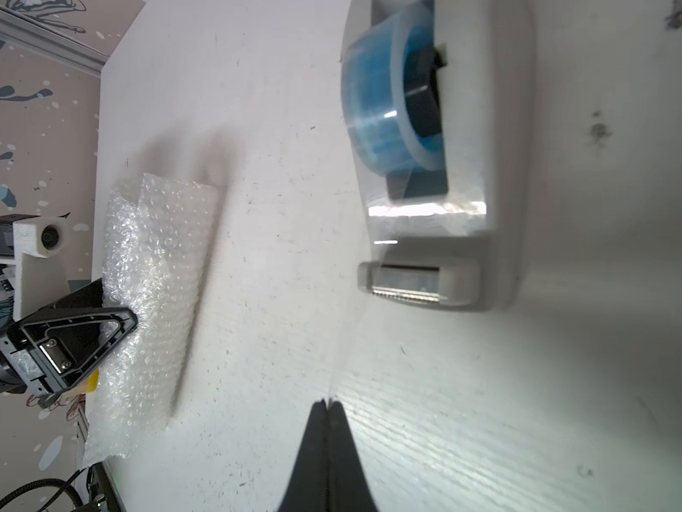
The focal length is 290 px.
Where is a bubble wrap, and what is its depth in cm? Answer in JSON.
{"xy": [157, 230], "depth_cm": 22.2}
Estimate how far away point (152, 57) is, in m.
0.398
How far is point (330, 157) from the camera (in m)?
0.174
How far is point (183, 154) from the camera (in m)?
0.318
